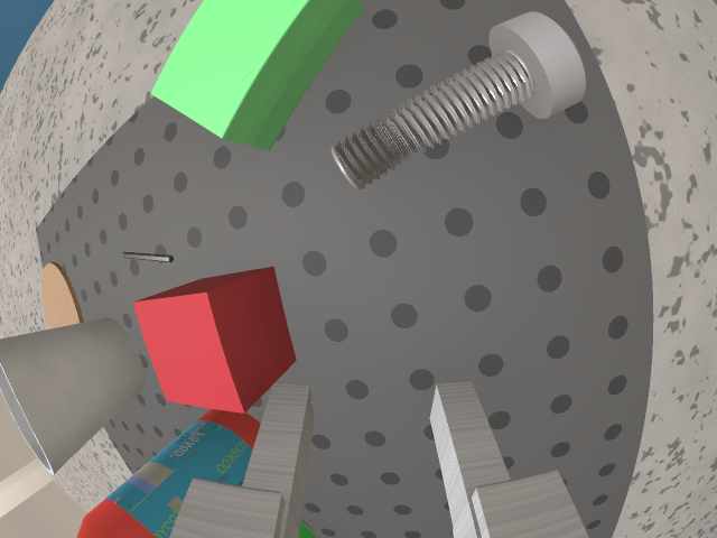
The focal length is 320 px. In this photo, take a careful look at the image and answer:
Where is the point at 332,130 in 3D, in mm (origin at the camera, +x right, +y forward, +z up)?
(-9, 103, 48)

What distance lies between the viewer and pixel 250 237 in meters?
0.118

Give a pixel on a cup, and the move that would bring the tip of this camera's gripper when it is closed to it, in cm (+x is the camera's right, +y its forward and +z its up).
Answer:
[68,385], offset (-14.4, -0.3, -1.0)

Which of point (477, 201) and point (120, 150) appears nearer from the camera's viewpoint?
point (477, 201)

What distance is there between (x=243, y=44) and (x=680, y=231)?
0.536 feet

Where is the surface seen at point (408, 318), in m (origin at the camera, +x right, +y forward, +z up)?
(0.017, 0.108, -0.017)

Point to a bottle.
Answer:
(171,475)

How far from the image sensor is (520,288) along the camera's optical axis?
0.097 m

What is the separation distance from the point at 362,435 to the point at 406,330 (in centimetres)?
5.4

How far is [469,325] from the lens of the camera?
0.339ft

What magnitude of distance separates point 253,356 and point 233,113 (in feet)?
0.247

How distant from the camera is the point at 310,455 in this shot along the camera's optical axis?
0.134m

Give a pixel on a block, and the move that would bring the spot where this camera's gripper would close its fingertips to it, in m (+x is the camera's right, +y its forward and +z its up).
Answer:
(251, 63), offset (-0.036, -0.029, 0.105)

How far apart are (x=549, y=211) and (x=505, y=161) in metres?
0.021

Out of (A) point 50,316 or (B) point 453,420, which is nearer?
(B) point 453,420

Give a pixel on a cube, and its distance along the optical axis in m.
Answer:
(217, 339), 0.083 m

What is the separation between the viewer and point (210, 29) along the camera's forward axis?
0.076m

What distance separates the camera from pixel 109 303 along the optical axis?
155 mm

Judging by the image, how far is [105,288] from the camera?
0.153 m

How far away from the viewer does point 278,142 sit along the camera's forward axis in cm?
10.8

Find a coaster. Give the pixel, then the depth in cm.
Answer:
[59, 297], 17.2 cm

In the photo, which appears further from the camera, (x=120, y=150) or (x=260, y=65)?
(x=120, y=150)

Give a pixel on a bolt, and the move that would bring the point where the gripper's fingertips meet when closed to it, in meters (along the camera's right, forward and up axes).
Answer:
(473, 95), offset (0.025, -0.034, 0.091)
